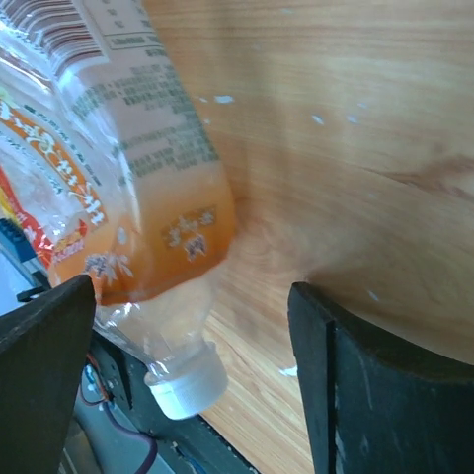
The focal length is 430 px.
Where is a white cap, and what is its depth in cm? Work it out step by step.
Pixel: (186, 392)
Opposite edges: (157, 401), (224, 367)
Apparent size = sqrt((224 - 157)^2 + (401 - 367)^2) = 75 px
Physical size ≈ 2.9 cm
Depth = focal length * physical size / apparent size = 430 * 2.9 / 75 = 16.6 cm
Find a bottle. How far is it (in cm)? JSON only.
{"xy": [43, 73], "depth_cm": 12.2}
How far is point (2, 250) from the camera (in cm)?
63.4
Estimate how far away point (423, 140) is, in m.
0.097
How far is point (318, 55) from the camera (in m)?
0.109
